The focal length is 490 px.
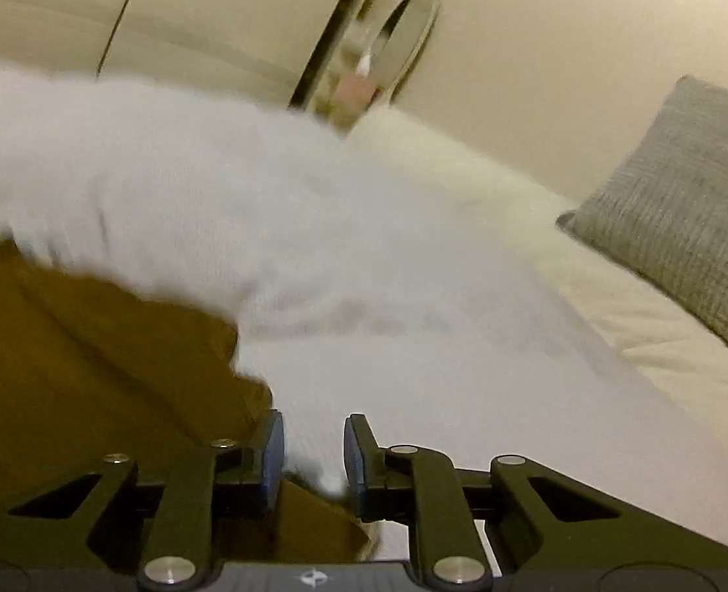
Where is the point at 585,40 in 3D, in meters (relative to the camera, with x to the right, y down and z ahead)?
(0.534, -0.605, 0.959)

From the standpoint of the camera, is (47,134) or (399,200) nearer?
(47,134)

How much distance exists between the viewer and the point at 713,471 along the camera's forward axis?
0.25 metres

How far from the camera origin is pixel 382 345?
286mm

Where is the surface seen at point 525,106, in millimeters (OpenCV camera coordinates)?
(401, -463, 1088)

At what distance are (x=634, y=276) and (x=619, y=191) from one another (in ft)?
0.46

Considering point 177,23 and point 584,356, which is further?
point 177,23

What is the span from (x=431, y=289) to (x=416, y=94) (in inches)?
51.88

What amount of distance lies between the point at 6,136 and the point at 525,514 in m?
0.43

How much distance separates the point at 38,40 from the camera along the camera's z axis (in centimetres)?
161.3

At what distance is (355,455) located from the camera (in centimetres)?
10.8

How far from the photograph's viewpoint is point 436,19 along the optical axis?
152.2cm

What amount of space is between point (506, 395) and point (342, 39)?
2.14 m

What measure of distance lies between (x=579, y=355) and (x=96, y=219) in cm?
36.8

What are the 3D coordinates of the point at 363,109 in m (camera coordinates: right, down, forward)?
(0.006, -0.684, 1.703)

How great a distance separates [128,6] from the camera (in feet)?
5.61

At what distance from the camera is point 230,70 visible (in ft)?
6.71

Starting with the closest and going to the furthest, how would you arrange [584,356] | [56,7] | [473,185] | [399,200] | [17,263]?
[17,263], [584,356], [399,200], [473,185], [56,7]

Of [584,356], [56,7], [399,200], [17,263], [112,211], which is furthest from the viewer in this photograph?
[56,7]

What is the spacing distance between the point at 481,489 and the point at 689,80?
828mm

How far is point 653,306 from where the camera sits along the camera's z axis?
51.9cm

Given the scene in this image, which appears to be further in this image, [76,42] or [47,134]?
[76,42]

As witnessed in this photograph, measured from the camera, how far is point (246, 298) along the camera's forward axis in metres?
0.29
